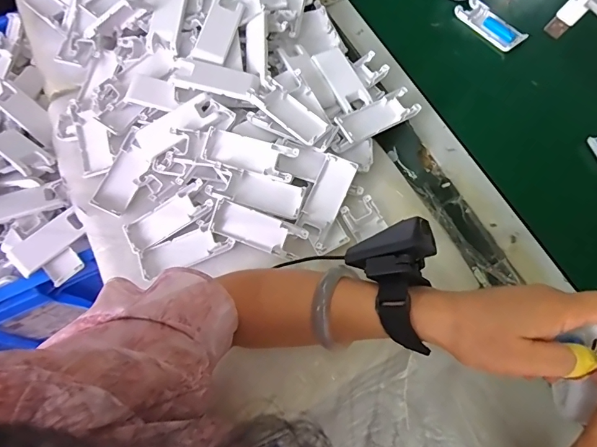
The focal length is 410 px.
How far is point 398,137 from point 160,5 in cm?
34.9

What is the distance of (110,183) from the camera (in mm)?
491

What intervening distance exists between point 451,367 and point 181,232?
32.2 centimetres

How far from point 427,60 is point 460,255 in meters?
0.299

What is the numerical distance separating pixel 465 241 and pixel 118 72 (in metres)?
0.479

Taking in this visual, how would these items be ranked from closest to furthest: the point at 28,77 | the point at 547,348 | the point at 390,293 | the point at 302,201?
the point at 547,348 < the point at 390,293 < the point at 302,201 < the point at 28,77

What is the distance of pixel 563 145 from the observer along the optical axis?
0.514m

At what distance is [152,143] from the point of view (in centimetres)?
49.0

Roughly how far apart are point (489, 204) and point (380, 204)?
128mm

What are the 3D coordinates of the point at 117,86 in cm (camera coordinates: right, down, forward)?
(-22.8, -17.3, 52.7)

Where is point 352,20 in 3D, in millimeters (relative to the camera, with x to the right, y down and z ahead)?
(80, -299, 594)

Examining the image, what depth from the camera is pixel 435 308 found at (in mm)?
293

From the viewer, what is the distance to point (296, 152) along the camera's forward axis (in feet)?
1.486

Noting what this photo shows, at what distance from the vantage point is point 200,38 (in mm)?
511

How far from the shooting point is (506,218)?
453mm

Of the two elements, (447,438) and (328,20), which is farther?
(328,20)

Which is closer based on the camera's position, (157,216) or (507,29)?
(157,216)

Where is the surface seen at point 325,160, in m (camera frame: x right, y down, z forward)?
(0.031, -0.072, 0.465)

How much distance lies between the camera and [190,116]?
0.479 meters

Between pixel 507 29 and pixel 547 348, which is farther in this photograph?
pixel 507 29

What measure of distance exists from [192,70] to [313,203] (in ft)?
0.720

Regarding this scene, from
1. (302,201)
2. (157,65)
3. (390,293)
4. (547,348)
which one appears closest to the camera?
(547,348)

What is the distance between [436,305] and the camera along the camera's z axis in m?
0.294
